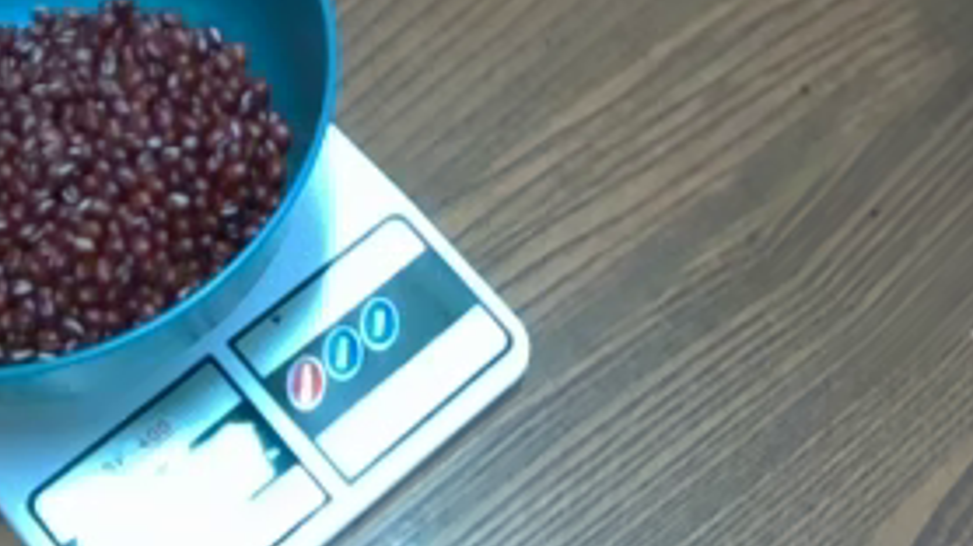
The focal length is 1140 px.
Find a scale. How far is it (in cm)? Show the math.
Location: (176, 481)
Endpoints: (30, 545), (439, 238)
Apparent size = sqrt((439 - 30)^2 + (545 - 238)^2) = 511 px
True size ≈ 15.0 cm
Depth = focal length * true size / apparent size = 1140 * 15.0 / 511 = 33.5 cm
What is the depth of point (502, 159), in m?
0.39
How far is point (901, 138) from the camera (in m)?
0.39
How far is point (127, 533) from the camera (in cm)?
31.8
